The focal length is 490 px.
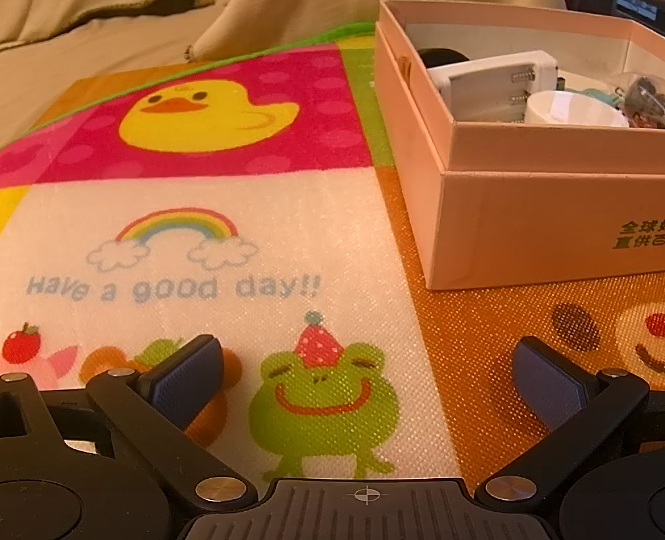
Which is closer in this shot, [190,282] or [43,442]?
[43,442]

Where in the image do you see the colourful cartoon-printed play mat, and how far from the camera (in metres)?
(180, 254), 0.202 metres

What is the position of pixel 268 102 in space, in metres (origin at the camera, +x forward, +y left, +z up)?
(0.318, 0.044, 0.112)

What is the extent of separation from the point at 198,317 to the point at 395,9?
0.230 metres

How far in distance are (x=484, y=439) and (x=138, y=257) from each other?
0.153m

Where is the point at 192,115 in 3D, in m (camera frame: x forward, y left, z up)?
(0.306, 0.094, 0.101)

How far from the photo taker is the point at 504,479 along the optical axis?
65 millimetres

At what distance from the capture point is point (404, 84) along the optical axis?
0.676ft

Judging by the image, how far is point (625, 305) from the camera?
17.0 cm

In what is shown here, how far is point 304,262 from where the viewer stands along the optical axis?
19.8 cm

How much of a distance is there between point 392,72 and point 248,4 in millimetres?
233

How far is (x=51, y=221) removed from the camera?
0.724 ft

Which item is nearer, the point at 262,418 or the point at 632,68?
the point at 262,418

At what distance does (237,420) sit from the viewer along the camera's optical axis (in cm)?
14.5

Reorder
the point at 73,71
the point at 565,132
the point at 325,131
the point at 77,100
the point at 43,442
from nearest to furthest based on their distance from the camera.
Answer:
the point at 43,442, the point at 565,132, the point at 325,131, the point at 77,100, the point at 73,71

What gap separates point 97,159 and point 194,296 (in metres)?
0.141

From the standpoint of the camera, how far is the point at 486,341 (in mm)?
164

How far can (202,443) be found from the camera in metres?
0.139
